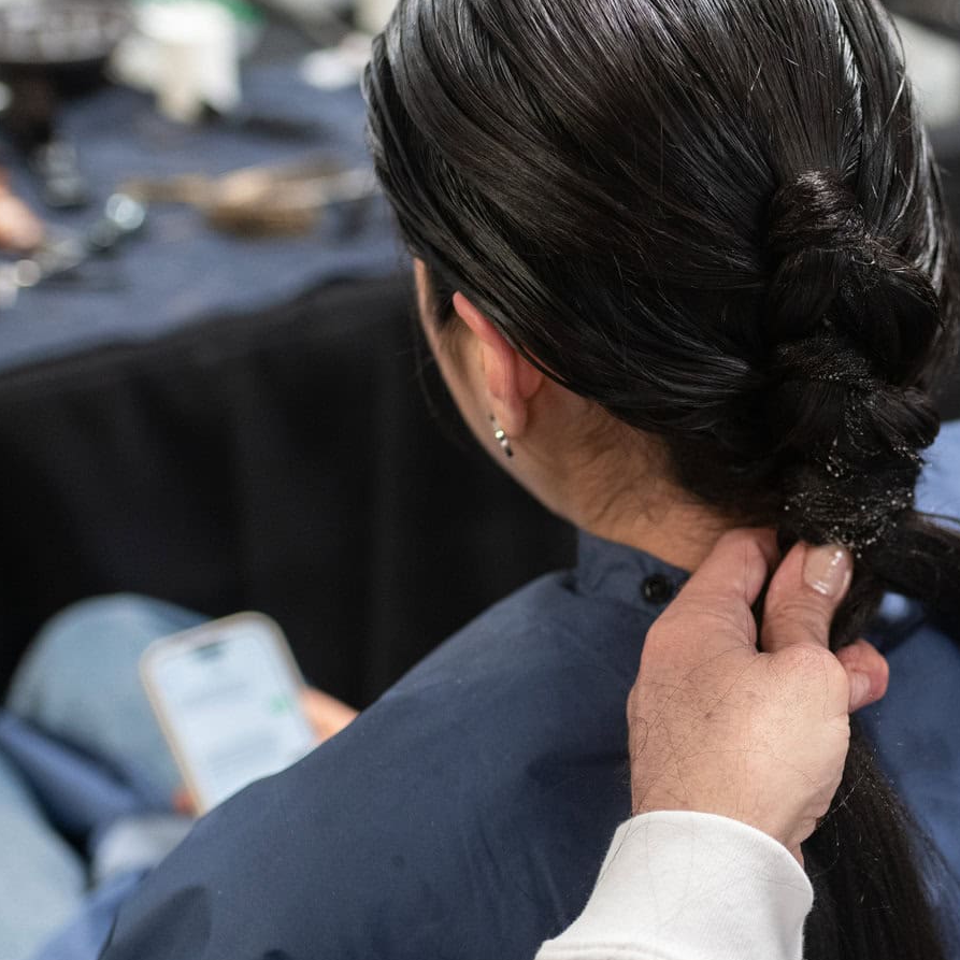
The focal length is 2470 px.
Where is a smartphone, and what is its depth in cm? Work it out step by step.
Location: (227, 703)
Endpoints: (211, 622), (244, 785)
Apparent size = √((244 − 211)² + (785 − 622)²) = 166 px
True size ≈ 9.7 cm
Distance from the camera = focal length × true size / apparent size = 2470 × 9.7 / 166 = 144.3 cm
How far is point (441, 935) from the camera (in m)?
1.104
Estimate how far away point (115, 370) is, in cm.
171.7
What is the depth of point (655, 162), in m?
1.055
